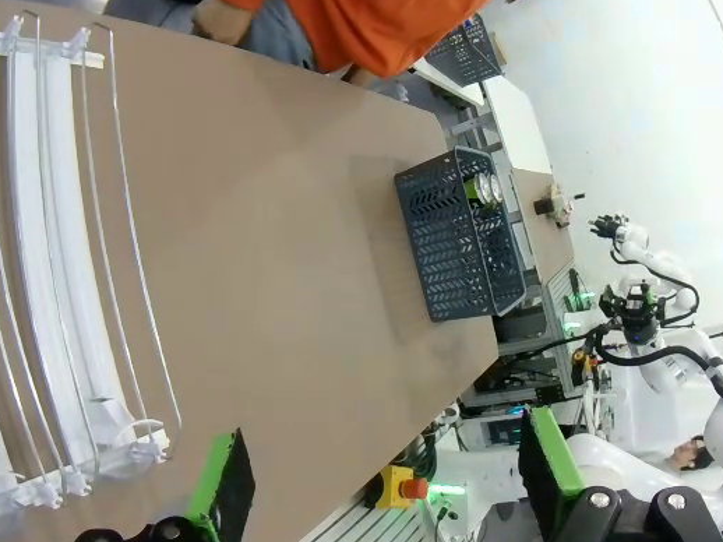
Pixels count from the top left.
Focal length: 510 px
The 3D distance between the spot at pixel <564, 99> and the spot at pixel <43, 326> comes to 421 centimeters.
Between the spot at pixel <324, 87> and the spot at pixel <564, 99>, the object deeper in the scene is the spot at pixel <564, 99>.
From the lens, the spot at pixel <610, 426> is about 262 centimeters away.
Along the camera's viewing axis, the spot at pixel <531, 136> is 288 centimeters out.
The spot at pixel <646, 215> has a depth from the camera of 356 centimeters.
